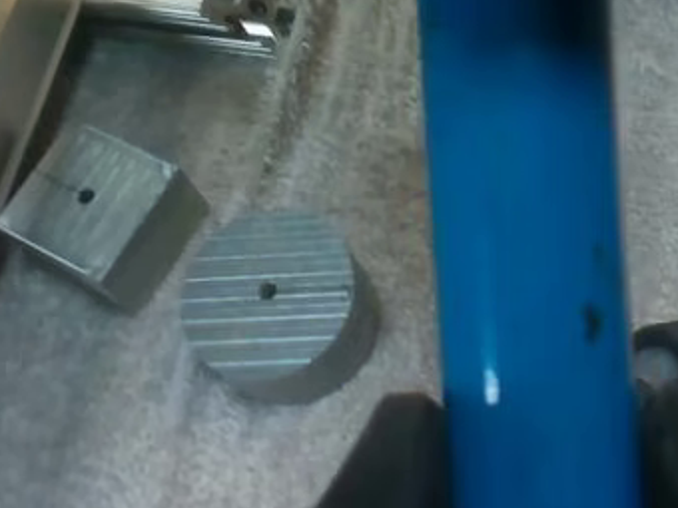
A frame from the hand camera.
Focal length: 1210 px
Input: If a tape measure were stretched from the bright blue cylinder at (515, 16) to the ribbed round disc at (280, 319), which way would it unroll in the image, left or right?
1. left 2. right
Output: 1
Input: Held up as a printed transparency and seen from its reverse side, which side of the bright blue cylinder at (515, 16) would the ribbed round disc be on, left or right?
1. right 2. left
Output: 1
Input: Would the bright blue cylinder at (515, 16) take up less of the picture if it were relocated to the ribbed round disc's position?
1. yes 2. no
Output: 1
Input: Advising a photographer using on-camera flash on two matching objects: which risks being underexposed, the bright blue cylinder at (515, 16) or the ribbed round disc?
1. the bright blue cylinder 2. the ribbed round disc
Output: 2
